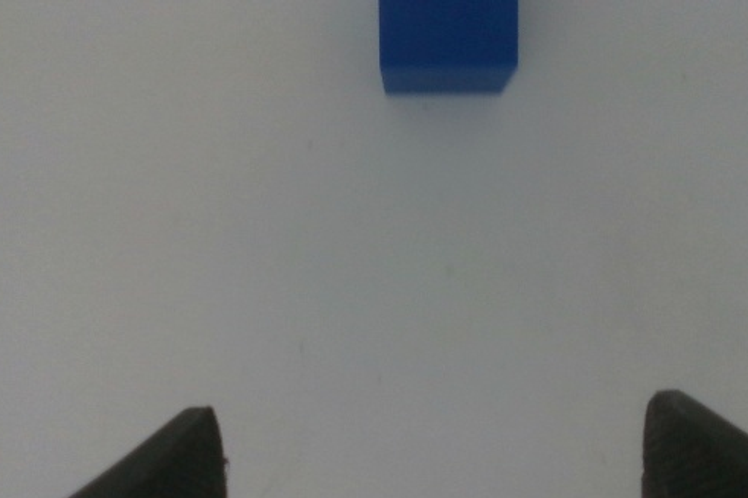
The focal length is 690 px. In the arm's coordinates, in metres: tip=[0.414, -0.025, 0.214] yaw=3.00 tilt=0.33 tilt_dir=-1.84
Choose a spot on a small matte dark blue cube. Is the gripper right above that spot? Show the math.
Small matte dark blue cube: at (450, 38)
Spot straight below the gripper: (411, 329)
Gap right in the image ≈ 0.016 m
Gap up in the image ≈ 0.112 m
Image right, in the arm's axes = (cos(yaw), sin(yaw)) = (cos(3.00), sin(3.00)) = (-0.990, 0.141)
Image up, in the arm's axes = (-sin(yaw), cos(yaw)) = (-0.141, -0.990)
Move = gap right × image right + gap up × image up = 0.016 × (-0.990, 0.141) + 0.112 × (-0.141, -0.990) = (-0.032, -0.109) m
New position = tip + move = (0.414, -0.025) + (-0.032, -0.109) = (0.382, -0.134) m
Distance to move = √((-0.032)² + (-0.109)²) = 0.114 m
Lined up (within 0.02 m)? 0.114 ≥ 0.02, so no
